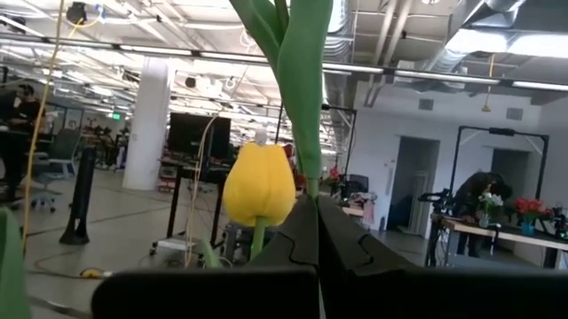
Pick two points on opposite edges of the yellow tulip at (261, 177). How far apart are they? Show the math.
True span ≈ 3.9 cm
Opposite edges: (257, 218), (265, 145)
Span in pixels = √((265 - 257)² + (218 - 145)²) = 73 px
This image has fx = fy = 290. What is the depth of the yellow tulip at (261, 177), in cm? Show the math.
Distance = focal length × true span / span in pixels = 290 × 3.9 / 73 = 15.5 cm
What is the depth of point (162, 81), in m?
4.511
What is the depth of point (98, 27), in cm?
411.7
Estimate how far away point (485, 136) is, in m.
3.197
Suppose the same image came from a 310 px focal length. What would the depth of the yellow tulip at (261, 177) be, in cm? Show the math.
Distance = focal length × true span / span in pixels = 310 × 3.9 / 73 = 16.6 cm
